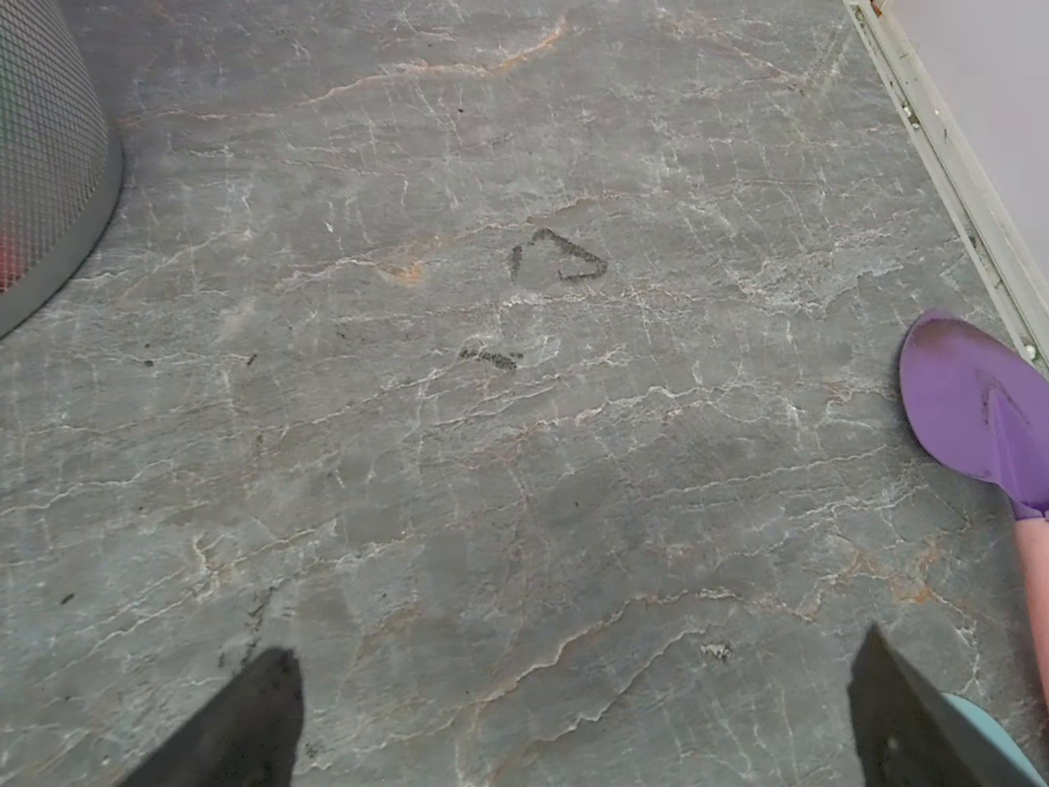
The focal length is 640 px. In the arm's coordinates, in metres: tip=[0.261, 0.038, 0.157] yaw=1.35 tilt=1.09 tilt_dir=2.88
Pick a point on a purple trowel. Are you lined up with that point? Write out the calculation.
Purple trowel: pixel (992, 419)
Where the gripper would land if it went straight down: (531, 753)
Gap right in the image: about 0.193 m
Gap up in the image: about 0.111 m
Image right, in the arm's axes = (cos(yaw), sin(yaw)) = (cos(1.35), sin(1.35)) = (0.219, 0.976)
Image up, in the arm's axes = (-sin(yaw), cos(yaw)) = (-0.976, 0.219)
Move = gap right * image right + gap up * image up = 0.193 * (0.219, 0.976) + 0.111 * (-0.976, 0.219) = (-0.066, 0.213) m
New position = tip + move = (0.261, 0.038) + (-0.066, 0.213) = (0.195, 0.251) m
Distance to move = sqrt((-0.066)^2 + 0.213^2) = 0.223 m
Lined up (within 0.02 m)? 0.223 >= 0.02, so no
